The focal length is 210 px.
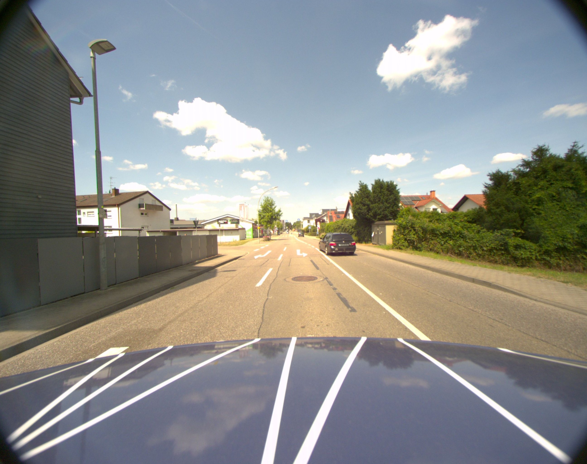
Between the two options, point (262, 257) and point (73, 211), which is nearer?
point (73, 211)

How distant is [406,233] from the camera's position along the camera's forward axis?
13.9 metres

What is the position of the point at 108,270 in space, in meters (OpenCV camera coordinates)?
(-5.37, 1.04, 5.96)

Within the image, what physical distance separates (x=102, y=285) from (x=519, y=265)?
1978 centimetres

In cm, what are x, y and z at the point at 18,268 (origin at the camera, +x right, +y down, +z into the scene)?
(-544, 66, 406)

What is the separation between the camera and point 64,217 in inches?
294

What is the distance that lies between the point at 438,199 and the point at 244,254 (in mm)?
40327

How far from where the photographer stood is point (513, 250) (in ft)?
41.0

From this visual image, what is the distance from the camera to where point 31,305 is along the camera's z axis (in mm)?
4232

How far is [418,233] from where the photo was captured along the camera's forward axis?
13781 mm

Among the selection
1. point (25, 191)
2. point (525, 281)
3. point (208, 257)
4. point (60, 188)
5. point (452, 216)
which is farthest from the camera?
point (452, 216)

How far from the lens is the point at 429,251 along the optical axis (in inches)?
542

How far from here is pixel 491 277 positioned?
6425 mm

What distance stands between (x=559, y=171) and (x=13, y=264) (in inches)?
944

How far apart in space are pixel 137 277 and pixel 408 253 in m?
13.6

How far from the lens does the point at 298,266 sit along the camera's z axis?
10171 millimetres

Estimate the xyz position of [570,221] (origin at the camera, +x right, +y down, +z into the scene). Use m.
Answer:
(16.15, -0.74, 12.07)

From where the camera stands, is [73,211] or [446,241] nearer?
[73,211]

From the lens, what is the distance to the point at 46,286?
14.7 feet

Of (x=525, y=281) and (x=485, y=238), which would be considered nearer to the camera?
(x=525, y=281)

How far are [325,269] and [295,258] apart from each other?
4543mm

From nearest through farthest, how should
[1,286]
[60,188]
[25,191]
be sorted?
[1,286] → [25,191] → [60,188]

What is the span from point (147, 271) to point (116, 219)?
40.4 metres
